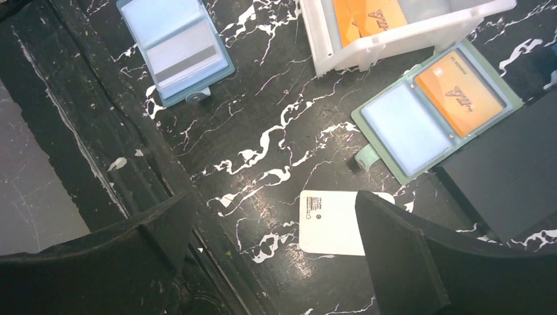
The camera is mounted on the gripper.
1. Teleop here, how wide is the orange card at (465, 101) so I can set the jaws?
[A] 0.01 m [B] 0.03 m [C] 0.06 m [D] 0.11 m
[C] 0.06 m
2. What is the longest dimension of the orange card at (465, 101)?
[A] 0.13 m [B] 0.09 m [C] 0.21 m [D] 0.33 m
[B] 0.09 m
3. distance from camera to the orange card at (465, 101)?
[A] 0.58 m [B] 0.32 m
[B] 0.32 m
